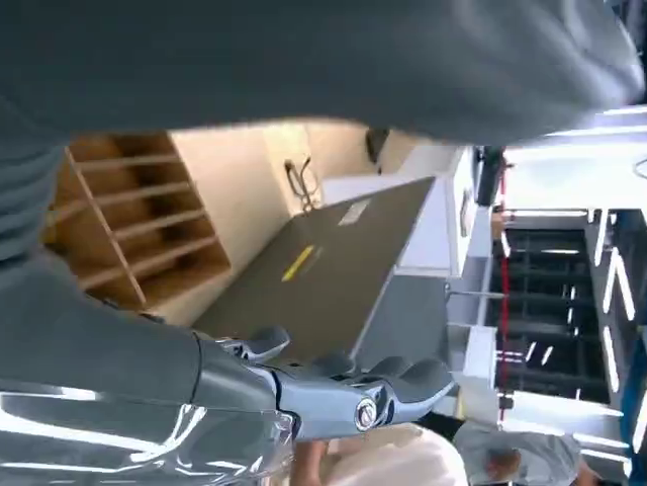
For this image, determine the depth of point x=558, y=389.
14.6 feet
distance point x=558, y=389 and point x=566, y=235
5.3 feet
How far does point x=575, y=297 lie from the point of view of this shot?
14.3 feet
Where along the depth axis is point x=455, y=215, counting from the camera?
2.3 feet
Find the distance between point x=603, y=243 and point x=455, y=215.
14.4 feet
